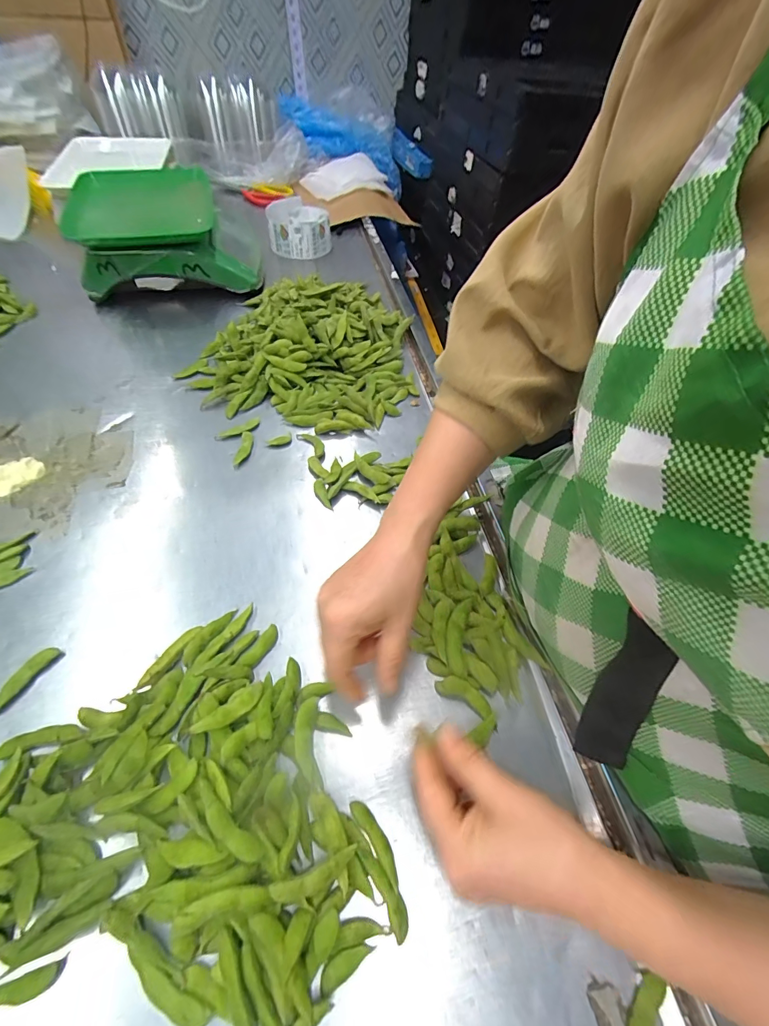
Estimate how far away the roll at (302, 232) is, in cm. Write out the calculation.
Edge pixels: (267, 227), (330, 227)
Physical span ~ 13.0 cm
Span in the image = 330 - 267 = 63 px
Focal length ~ 410 px
Depth = focal length * physical span / span in the image = 410 * 13.0 / 63 = 84.6 cm
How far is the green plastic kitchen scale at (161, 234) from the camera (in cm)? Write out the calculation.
Edge pixels: (65, 239), (237, 229)
Physical span ~ 31.0 cm
Span in the image = sqrt((237 - 65)**2 + (239 - 229)**2) = 172 px
Depth = focal length * physical span / span in the image = 410 * 31.0 / 172 = 73.9 cm
